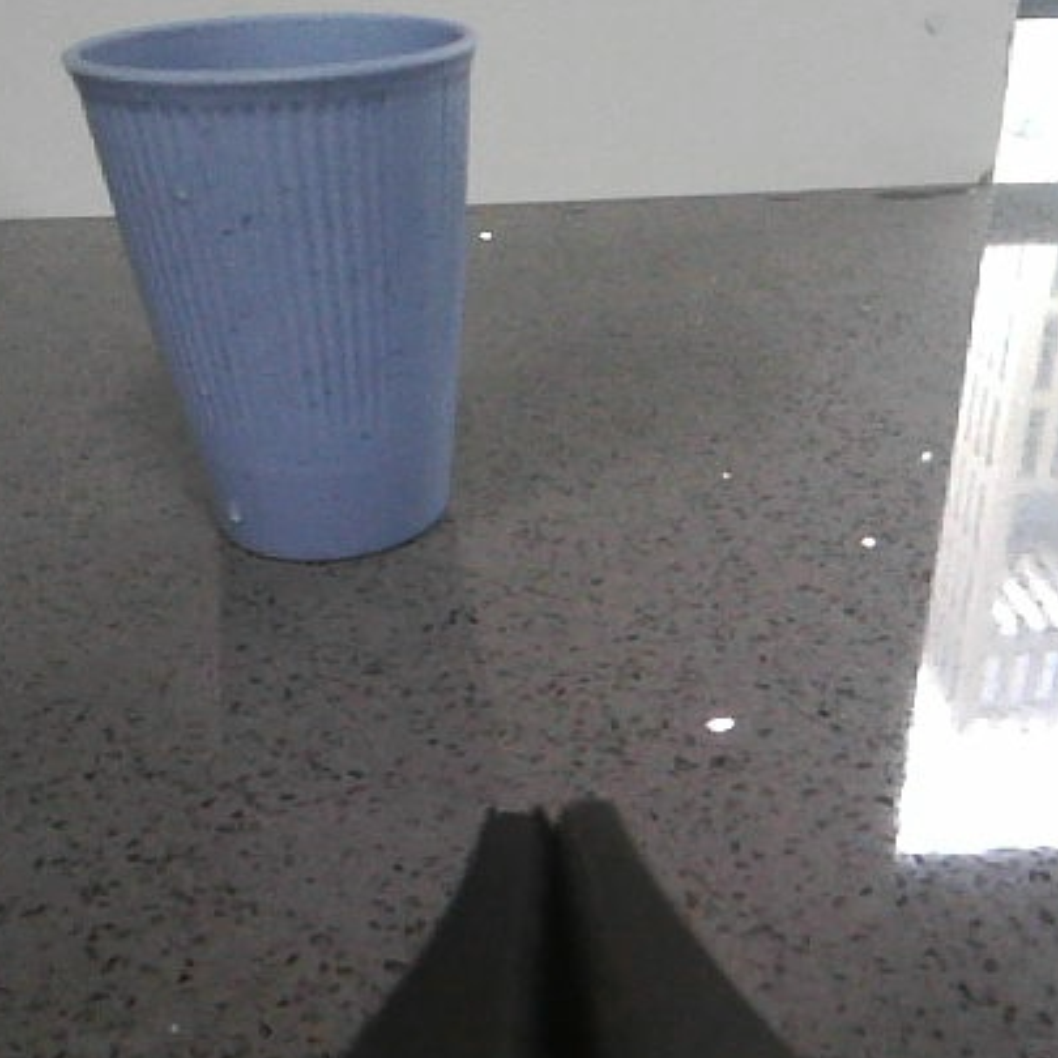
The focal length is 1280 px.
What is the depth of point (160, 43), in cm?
28.3
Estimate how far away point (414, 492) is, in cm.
29.0
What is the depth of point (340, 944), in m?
0.191
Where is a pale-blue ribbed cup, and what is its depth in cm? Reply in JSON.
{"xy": [283, 152], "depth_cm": 23.6}
